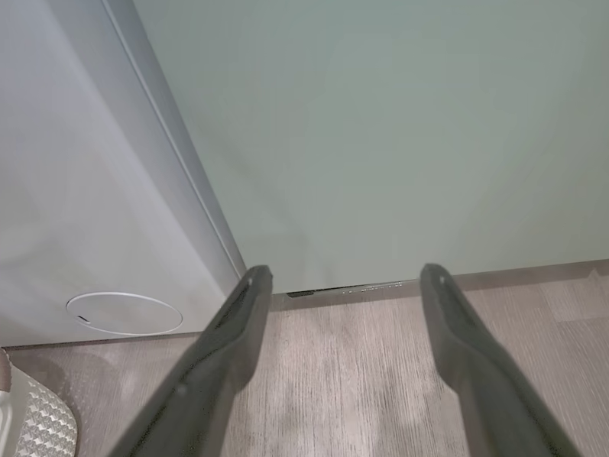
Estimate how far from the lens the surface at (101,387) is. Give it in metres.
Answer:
0.492 metres
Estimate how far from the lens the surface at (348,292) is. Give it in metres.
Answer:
0.534 metres
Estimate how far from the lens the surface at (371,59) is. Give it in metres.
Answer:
0.228 metres
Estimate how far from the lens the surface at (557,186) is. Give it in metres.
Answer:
0.316 metres
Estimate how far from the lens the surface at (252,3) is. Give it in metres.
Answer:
0.204 metres
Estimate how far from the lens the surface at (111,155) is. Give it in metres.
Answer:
0.263 metres
